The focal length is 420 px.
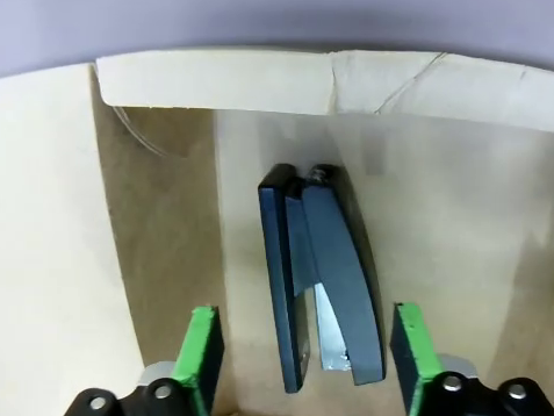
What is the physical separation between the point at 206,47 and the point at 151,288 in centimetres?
11.4

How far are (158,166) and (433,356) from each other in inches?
4.84

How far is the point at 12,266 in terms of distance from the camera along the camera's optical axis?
0.524 feet

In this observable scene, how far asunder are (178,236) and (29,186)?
2.74 inches

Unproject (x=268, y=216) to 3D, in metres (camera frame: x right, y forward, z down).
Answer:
(-0.004, 0.181, 0.004)

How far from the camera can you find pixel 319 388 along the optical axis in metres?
0.25

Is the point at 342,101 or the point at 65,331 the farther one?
the point at 65,331

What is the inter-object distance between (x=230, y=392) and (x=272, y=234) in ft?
0.47

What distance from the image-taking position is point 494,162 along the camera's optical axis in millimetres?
177

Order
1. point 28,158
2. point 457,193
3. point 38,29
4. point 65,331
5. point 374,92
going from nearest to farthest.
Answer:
1. point 374,92
2. point 28,158
3. point 65,331
4. point 457,193
5. point 38,29

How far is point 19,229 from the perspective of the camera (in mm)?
149

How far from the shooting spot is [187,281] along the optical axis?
195 millimetres

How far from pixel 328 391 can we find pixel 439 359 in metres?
0.15

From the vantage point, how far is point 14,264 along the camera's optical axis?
0.520 feet

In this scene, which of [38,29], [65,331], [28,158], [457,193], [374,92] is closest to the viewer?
[374,92]

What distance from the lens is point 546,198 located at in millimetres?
175

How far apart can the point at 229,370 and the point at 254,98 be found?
8.14 inches

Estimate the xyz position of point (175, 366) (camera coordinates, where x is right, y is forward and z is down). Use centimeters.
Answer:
(-3.1, 11.9, 4.8)

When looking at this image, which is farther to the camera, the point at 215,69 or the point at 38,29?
the point at 38,29

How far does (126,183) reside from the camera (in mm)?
145

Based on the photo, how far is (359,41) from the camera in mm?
172

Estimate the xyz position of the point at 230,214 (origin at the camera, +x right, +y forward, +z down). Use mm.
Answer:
(-24, 221, 3)

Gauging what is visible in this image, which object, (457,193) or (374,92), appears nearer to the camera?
(374,92)
